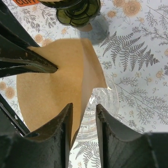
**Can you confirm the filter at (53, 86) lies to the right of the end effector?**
no

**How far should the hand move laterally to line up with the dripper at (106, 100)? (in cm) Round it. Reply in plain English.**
I need to move sideways to line up with the dripper at (106, 100), and the move is 6 centimeters right.

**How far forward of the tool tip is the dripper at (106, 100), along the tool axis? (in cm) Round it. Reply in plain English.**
To be level with the dripper at (106, 100), the gripper must still advance 15 centimeters.

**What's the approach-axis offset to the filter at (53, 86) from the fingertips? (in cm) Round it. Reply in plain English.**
The gripper's remaining advance to be level with the filter at (53, 86) is 3 centimeters.

